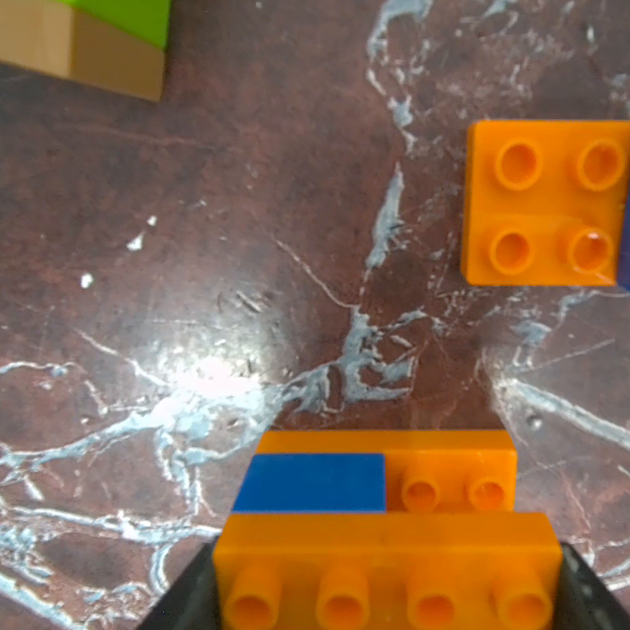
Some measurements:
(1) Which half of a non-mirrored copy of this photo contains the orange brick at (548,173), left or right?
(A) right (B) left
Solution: A
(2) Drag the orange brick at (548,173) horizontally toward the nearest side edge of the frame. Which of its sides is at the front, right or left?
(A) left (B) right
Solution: B
